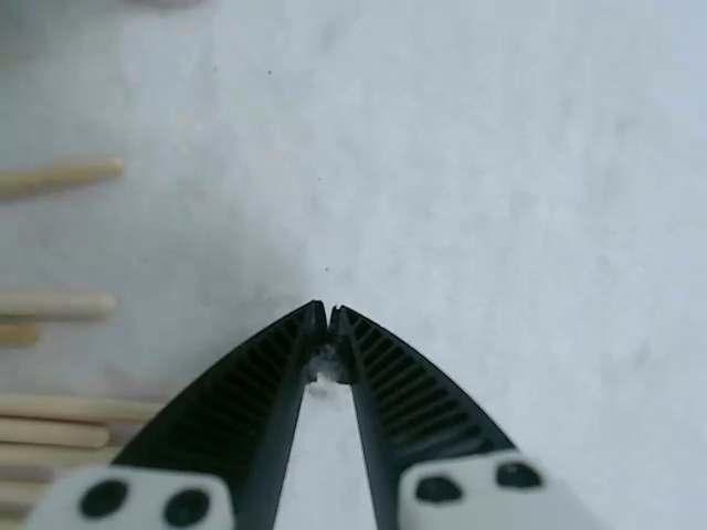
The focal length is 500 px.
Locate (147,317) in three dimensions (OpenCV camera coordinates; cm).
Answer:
(-6.4, 1.9, 16.1)

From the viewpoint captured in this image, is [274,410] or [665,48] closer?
[274,410]

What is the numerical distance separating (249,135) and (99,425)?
10.3cm

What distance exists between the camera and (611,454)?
0.187m

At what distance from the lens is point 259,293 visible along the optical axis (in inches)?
6.57

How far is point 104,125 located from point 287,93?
0.060 m

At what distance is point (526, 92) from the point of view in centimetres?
18.8

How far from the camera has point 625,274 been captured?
19.2cm

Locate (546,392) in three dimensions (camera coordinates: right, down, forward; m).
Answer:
(0.072, 0.049, 0.184)

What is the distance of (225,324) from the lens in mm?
165

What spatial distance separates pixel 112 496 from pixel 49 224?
11.1cm

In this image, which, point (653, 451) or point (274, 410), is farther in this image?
point (653, 451)

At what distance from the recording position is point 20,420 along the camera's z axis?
150mm

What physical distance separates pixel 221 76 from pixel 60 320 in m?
0.094

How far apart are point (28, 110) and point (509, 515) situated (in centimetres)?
17.3

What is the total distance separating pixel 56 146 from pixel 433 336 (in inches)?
5.47

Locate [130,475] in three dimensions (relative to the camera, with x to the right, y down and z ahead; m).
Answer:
(-0.034, 0.034, 0.080)

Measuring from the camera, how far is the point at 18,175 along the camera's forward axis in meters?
0.157

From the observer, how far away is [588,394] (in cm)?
18.6

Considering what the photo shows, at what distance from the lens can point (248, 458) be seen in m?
0.086
